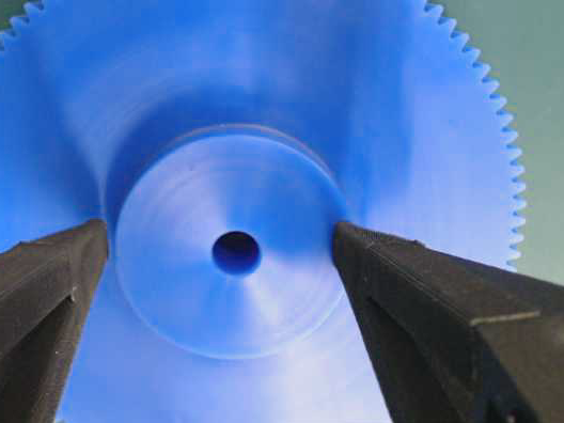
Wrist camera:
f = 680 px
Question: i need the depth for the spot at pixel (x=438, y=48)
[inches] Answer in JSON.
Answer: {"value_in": 7.0}

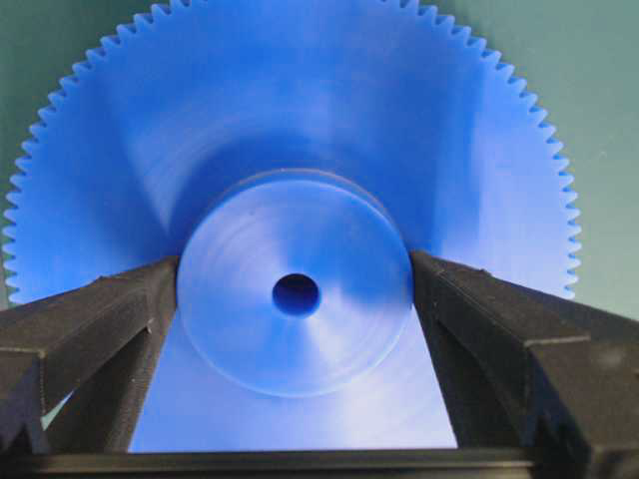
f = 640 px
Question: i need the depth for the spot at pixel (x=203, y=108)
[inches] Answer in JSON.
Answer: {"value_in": 6.6}

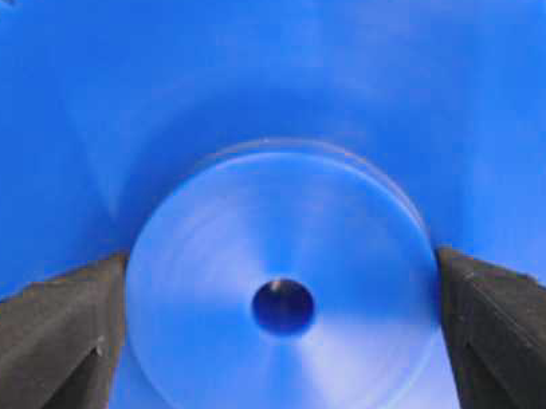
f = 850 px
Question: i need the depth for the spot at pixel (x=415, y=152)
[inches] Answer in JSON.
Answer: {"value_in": 7.1}

